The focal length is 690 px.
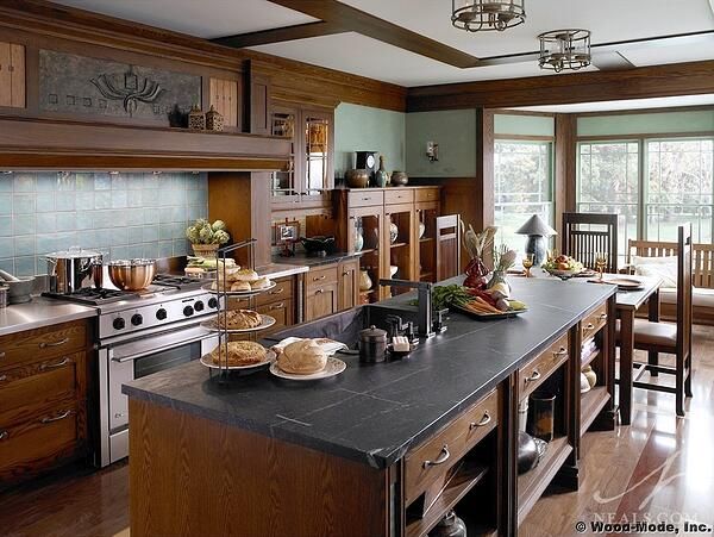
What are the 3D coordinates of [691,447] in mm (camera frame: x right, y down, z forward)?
(1937, 1032, 3980)

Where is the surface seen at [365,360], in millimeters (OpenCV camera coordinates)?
(32, 325, 2441)

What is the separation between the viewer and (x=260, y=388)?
2131mm

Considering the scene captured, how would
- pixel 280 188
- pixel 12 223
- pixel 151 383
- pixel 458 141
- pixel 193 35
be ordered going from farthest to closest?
1. pixel 458 141
2. pixel 280 188
3. pixel 193 35
4. pixel 12 223
5. pixel 151 383

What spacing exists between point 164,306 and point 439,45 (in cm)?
280

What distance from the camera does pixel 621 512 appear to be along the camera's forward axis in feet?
10.5

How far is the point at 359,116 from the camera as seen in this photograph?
6.65 meters

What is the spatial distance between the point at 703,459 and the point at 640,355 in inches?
90.0

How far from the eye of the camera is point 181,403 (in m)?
2.00

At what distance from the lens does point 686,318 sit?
468 centimetres

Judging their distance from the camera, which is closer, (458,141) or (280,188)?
(280,188)

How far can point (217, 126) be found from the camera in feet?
14.9

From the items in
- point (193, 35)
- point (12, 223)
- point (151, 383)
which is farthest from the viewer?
point (193, 35)

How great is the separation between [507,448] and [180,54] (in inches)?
124

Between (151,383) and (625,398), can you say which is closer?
(151,383)

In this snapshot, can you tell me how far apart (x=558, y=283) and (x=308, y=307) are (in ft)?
6.46

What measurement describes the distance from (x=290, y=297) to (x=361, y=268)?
1.45 metres

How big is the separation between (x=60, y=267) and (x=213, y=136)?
1263 mm

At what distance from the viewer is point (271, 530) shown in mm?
1879

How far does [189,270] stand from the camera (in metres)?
4.61

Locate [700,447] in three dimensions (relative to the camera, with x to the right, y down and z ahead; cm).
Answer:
(198, 103, 398)

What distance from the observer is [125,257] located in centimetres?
459
